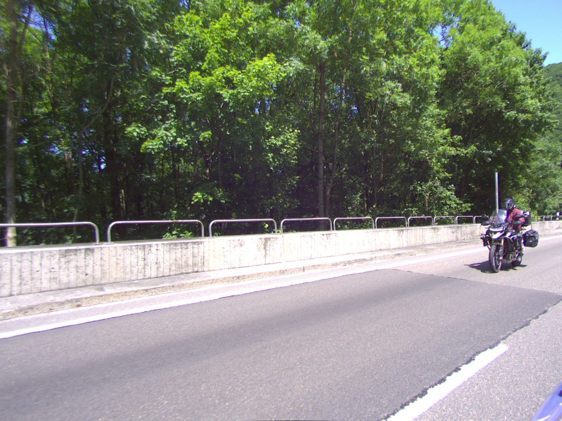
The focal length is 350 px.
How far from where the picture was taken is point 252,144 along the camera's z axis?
12.7m

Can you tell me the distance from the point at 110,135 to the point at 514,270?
54.4ft

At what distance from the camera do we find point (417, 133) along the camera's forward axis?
1697 cm

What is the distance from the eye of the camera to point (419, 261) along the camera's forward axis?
993cm

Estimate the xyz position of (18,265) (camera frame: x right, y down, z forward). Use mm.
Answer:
(-4126, 834, 5654)

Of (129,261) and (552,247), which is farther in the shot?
(552,247)

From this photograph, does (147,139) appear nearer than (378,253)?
Yes

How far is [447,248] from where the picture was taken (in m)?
13.3

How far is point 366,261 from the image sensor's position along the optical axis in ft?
32.9

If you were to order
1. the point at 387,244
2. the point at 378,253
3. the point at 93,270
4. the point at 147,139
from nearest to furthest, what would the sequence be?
the point at 93,270, the point at 147,139, the point at 378,253, the point at 387,244

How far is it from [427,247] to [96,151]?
1503 centimetres

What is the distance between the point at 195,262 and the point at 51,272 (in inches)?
100

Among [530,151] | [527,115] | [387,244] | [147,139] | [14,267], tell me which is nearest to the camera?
[14,267]

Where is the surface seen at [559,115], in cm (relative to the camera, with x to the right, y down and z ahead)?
(2149, -709, 2608)

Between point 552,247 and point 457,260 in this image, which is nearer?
point 457,260

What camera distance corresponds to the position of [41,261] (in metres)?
5.84

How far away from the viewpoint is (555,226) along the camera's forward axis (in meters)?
26.1

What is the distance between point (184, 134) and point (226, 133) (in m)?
2.32

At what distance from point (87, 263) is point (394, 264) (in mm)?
7231

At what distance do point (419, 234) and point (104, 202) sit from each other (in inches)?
552

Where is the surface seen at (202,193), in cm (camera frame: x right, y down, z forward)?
(-275, -58, 1245)

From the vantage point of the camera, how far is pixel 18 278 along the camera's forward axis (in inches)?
222

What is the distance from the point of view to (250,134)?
1308 centimetres
